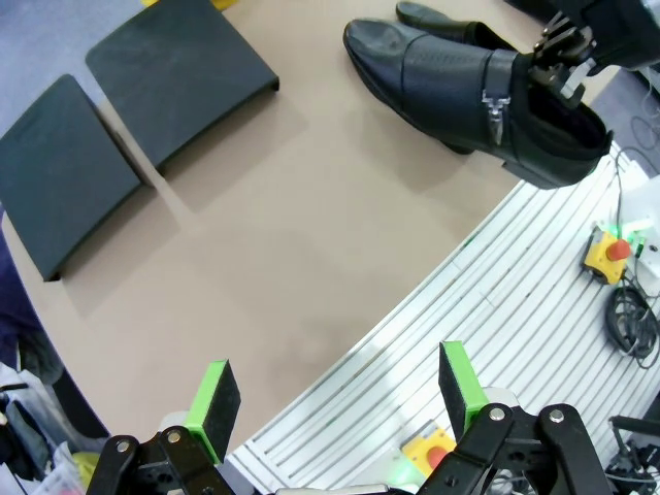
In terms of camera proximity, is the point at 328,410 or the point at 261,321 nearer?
the point at 261,321

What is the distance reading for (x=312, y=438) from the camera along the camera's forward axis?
58.5 cm

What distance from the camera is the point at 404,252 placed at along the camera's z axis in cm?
50.1

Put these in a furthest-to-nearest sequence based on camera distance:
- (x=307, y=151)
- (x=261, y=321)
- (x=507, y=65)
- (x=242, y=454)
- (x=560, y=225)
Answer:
(x=560, y=225) → (x=242, y=454) → (x=307, y=151) → (x=261, y=321) → (x=507, y=65)

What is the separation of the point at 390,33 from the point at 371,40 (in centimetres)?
2.0

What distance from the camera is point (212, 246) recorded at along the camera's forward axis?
50.1cm

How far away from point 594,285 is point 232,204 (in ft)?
2.272

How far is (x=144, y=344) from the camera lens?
0.476m

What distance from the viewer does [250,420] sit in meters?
0.459

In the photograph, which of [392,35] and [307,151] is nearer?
[392,35]

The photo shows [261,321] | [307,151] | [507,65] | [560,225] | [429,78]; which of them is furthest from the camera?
[560,225]

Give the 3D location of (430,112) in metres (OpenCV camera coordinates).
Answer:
(0.089, -0.130, 0.319)

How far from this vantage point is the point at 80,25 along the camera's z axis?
125.7 centimetres

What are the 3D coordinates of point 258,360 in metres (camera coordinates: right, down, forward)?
(-0.099, 0.140, 0.474)

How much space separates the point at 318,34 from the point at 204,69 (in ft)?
0.719

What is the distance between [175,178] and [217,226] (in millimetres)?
104

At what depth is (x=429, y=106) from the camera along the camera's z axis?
0.313 m

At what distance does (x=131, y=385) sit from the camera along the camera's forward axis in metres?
0.465

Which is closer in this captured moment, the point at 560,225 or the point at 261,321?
the point at 261,321

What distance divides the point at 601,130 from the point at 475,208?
265mm

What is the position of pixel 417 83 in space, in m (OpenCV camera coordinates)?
(0.075, -0.154, 0.306)

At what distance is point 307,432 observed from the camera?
1.925ft

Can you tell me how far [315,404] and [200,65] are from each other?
0.562 metres
